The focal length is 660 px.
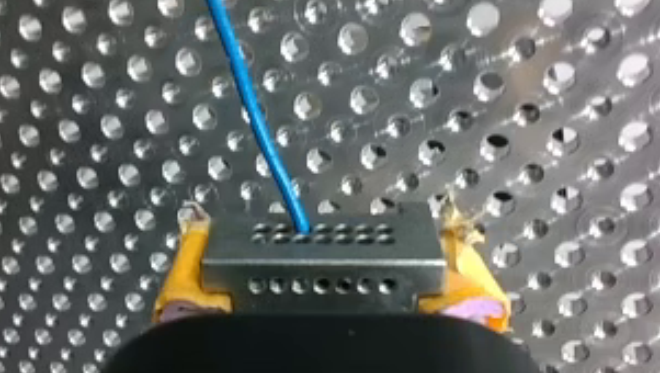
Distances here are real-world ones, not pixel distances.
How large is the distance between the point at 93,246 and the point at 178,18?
0.375 ft

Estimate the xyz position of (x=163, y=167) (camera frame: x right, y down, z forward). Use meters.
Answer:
(-0.064, -0.007, 0.255)

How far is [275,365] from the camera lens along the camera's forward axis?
0.081 metres

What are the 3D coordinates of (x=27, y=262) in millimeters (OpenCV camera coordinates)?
(-138, 35, 299)

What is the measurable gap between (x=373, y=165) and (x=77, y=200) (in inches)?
5.20

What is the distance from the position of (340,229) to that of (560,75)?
10.4 centimetres

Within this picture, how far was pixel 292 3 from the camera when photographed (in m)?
0.213

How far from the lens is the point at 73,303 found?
0.992 feet

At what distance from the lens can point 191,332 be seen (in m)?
0.087

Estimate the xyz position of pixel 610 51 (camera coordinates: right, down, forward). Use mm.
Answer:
(80, -38, 193)

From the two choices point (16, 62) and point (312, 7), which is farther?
point (16, 62)

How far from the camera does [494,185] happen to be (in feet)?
0.719

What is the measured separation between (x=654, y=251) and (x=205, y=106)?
159mm

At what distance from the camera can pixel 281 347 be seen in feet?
0.276

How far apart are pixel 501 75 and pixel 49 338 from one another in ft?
0.816

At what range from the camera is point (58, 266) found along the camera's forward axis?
295 mm

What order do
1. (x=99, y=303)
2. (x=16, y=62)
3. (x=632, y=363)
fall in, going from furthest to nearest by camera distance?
(x=99, y=303), (x=16, y=62), (x=632, y=363)

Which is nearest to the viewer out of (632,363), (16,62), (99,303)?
(632,363)

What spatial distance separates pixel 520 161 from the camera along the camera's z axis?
0.699 feet

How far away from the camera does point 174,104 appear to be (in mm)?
242

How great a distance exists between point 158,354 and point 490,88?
151 mm

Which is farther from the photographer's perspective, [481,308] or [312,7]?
[312,7]
